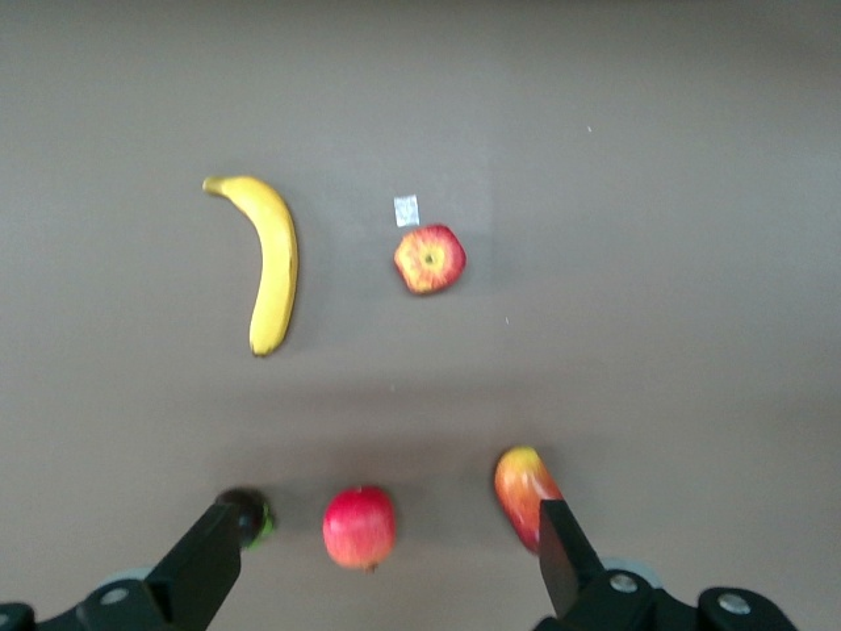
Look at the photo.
Express the location of the red apple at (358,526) relative to the camera as a 3D vector in metres, with the axes being x right, y down, z forward.
(-0.066, 0.203, 0.503)
Identify the banana and give its position relative to the camera as x, y, z in metres, using the axes x right, y down, z forward.
(-0.173, -0.125, 0.511)
